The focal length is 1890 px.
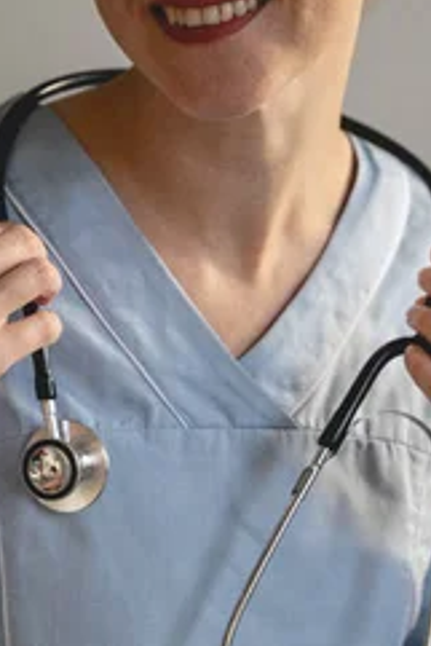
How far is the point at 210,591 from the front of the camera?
1168mm

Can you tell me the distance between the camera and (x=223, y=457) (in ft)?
3.92

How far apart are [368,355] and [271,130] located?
0.54 ft

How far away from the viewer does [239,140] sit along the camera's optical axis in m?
1.24

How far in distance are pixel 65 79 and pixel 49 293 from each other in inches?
8.1

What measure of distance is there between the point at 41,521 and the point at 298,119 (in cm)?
32

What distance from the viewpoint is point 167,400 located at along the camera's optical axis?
119 centimetres

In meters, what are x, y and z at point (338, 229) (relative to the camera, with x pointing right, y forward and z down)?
(0.08, 1.30, -0.06)

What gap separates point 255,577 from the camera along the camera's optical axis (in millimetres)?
1104

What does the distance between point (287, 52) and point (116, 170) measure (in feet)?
0.49

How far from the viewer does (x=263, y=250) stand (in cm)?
127

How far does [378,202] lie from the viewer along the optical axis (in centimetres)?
133

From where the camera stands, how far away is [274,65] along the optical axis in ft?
3.86

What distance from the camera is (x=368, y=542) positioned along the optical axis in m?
1.22

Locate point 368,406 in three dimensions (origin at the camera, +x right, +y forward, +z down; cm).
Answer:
(10, 125, 5)

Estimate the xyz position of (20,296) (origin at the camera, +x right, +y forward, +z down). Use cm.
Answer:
(-11, 109, -2)

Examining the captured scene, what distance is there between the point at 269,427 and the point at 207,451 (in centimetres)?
5

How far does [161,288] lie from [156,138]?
0.34ft
